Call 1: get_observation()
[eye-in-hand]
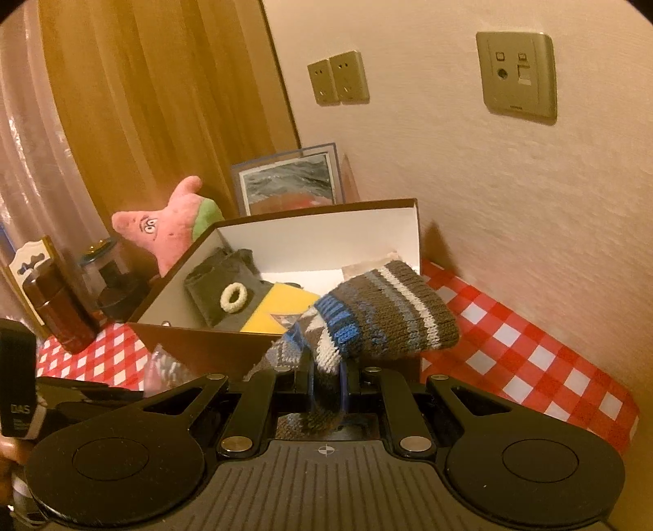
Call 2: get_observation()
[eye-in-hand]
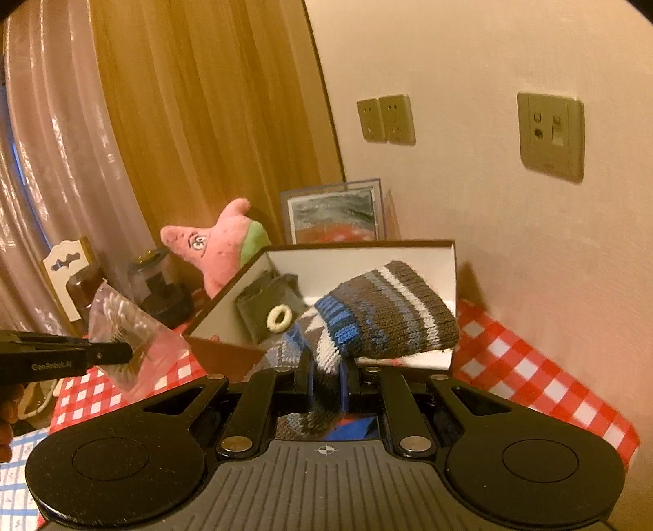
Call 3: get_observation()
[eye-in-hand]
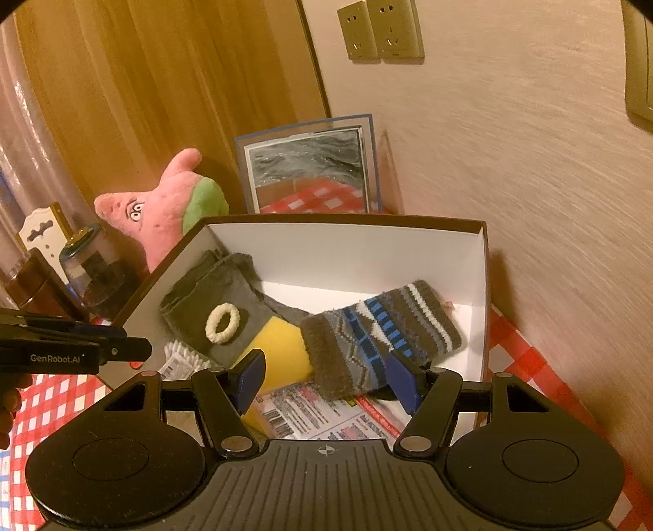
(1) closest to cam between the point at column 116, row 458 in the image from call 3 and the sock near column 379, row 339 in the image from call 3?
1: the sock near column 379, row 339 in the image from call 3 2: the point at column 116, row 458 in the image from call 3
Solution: 2: the point at column 116, row 458 in the image from call 3
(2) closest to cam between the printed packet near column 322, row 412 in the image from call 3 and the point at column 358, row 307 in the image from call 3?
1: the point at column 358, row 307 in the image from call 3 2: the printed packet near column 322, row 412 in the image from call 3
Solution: 2: the printed packet near column 322, row 412 in the image from call 3
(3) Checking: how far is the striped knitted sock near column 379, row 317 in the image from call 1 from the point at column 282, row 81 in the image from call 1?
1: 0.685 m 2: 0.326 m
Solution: 1: 0.685 m
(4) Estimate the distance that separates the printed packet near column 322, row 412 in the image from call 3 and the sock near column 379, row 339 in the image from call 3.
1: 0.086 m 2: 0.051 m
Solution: 1: 0.086 m
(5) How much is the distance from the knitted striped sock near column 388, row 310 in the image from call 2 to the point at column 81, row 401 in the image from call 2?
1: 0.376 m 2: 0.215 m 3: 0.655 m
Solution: 3: 0.655 m
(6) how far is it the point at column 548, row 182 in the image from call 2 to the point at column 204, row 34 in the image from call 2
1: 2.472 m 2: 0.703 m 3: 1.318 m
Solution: 2: 0.703 m
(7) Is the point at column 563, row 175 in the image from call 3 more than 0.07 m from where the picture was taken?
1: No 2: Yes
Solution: 2: Yes
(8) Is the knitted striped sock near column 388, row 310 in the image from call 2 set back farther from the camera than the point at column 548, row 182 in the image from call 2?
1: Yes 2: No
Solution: 2: No
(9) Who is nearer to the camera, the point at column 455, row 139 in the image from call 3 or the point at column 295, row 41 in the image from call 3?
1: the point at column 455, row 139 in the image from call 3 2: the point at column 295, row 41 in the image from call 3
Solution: 1: the point at column 455, row 139 in the image from call 3
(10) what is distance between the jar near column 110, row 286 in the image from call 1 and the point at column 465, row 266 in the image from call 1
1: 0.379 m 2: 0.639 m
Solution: 2: 0.639 m
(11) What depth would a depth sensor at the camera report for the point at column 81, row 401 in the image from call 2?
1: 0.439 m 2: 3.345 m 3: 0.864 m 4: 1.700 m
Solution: 1: 0.439 m
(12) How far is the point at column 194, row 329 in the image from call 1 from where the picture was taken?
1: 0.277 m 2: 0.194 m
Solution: 1: 0.277 m
